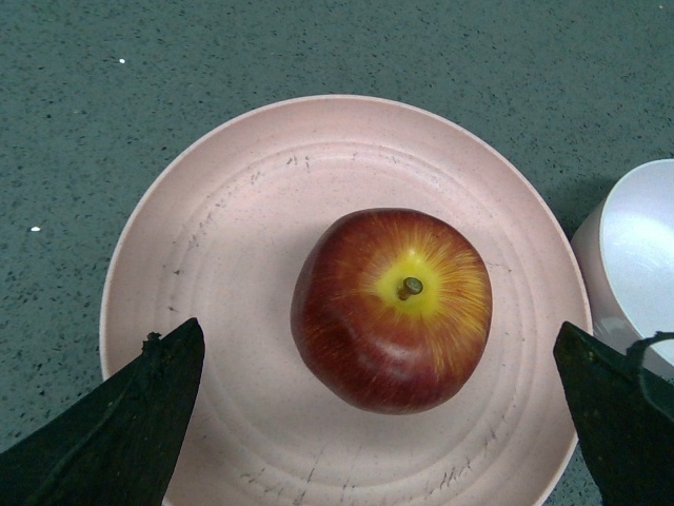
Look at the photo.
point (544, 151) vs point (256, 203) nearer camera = point (256, 203)
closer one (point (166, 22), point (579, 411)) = point (579, 411)
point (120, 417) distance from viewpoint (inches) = 3
